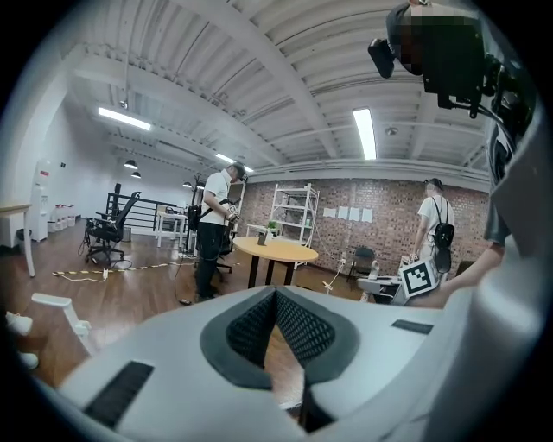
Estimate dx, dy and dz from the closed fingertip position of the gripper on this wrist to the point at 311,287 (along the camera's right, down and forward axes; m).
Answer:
(0.617, 1.294, 2.179)

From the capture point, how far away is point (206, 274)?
51.74 inches

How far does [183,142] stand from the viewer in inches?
141.45

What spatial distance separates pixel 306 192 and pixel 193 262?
3219 millimetres

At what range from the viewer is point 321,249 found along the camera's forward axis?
3509mm

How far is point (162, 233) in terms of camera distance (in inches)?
137.87

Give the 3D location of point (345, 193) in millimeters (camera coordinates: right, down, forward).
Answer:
(1810, -643, 3308)

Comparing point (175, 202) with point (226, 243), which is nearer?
point (226, 243)

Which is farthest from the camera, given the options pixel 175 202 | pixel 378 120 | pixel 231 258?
pixel 175 202

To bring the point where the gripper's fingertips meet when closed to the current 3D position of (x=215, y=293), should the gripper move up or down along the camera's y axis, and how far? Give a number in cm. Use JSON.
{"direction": "down", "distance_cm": 99.9}

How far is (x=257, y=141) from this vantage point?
3.193 metres

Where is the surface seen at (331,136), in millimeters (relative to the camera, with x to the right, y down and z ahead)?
(1188, -1831, 2563)

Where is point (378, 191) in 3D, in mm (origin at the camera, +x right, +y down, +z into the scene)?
(2514, -663, 2808)

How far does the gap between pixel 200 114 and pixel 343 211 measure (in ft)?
13.282

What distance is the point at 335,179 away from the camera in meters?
3.506

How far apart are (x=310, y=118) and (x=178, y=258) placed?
3.775 metres

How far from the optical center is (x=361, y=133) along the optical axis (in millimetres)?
1553

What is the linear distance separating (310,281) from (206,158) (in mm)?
5673

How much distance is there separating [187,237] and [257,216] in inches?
110.01

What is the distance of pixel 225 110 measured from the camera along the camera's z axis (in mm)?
2287

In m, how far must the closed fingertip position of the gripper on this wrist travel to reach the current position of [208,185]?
1.406

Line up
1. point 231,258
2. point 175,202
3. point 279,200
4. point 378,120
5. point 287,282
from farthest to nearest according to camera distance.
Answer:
point 175,202 → point 279,200 → point 231,258 → point 378,120 → point 287,282

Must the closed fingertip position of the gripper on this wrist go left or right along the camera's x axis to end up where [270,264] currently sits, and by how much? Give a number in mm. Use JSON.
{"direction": "left", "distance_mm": 141}

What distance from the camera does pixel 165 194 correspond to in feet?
16.428

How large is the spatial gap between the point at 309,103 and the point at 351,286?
3677 mm

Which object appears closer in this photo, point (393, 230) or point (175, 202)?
point (393, 230)

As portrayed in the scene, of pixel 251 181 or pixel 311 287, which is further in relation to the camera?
pixel 251 181
